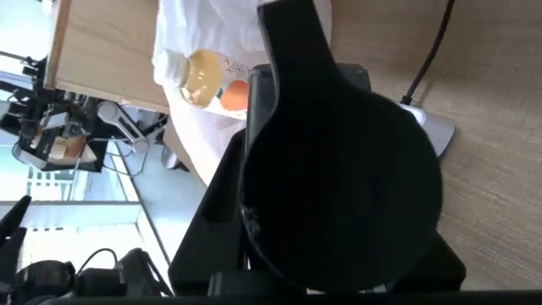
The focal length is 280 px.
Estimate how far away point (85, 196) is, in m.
2.782
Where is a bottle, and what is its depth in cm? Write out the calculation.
Position in the image: (213, 85)
Opposite edges: (206, 110), (220, 54)
Size in pixels = sqrt((220 - 206)**2 + (110 - 54)**2) = 58 px
Actual size ~ 6.6 cm
Depth = focal length * actual size / size in pixels = 280 * 6.6 / 58 = 31.9 cm
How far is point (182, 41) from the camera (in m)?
0.377
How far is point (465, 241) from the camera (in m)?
0.219
